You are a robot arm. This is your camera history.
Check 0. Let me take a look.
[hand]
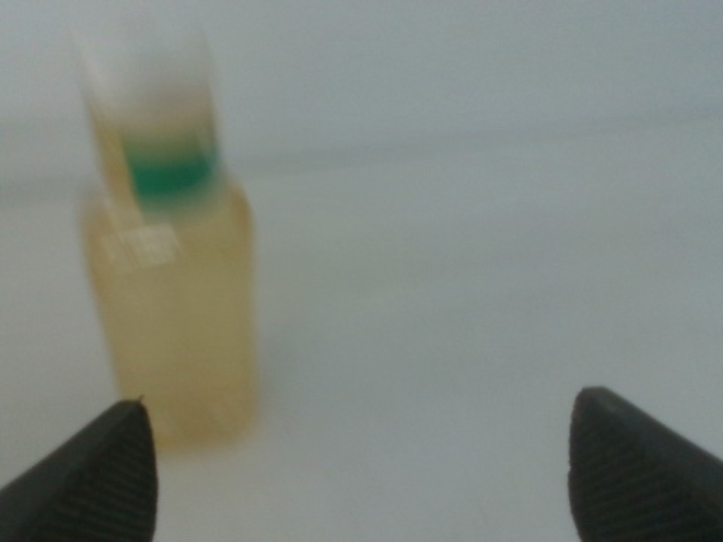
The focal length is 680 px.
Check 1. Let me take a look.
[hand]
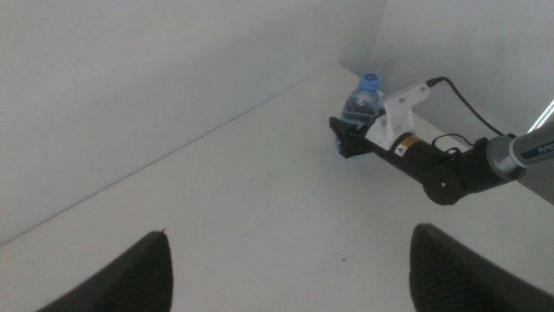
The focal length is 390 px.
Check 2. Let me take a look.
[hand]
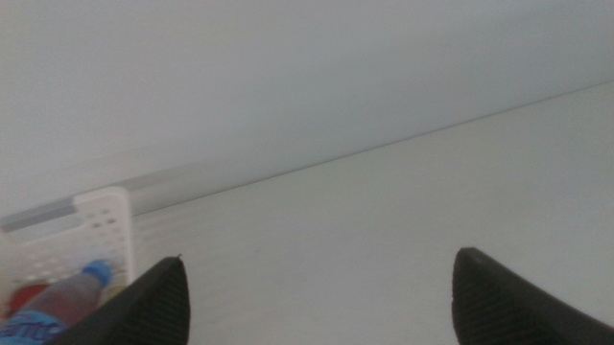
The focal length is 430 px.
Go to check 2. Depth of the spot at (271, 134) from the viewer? Approximately 59.4 centimetres.
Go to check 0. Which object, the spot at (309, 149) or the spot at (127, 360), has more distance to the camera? That's the spot at (309, 149).
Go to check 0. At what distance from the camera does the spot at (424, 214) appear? The camera is 47.9 centimetres from the spot at (424, 214).
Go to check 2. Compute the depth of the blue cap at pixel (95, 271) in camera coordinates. About 49.9 centimetres from the camera.
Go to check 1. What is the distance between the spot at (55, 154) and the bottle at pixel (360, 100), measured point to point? Around 46.3 centimetres.
